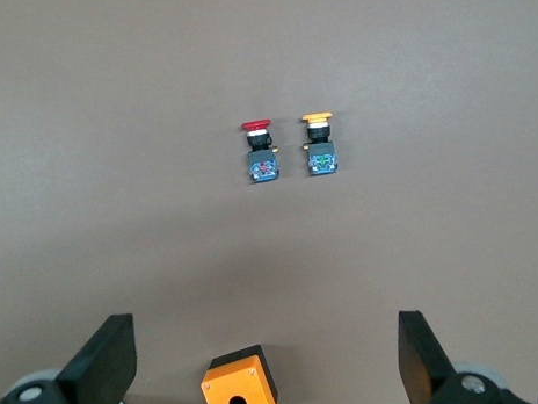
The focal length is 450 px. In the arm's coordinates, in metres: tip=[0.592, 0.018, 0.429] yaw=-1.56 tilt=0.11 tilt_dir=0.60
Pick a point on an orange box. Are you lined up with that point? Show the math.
Orange box: pixel (238, 387)
Where the gripper would land: (305, 194)
Offset right in the image ≈ -0.084 m
Offset up in the image ≈ -0.229 m
Image right, in the arm's axes = (cos(yaw), sin(yaw)) = (cos(-1.56), sin(-1.56)) = (0.011, -1.000)
Image up, in the arm's axes = (-sin(yaw), cos(yaw)) = (1.000, 0.011)
Move = offset right * image right + offset up * image up = -0.084 * (0.011, -1.000) + (-0.229) * (1.000, 0.011) = (-0.230, 0.081) m
New position = tip + move = (0.592, 0.018) + (-0.230, 0.081) = (0.362, 0.099) m
Length of the move = sqrt((-0.230)^2 + 0.081^2) = 0.244 m
Lined up (within 0.02 m)? 0.244 >= 0.02, so no
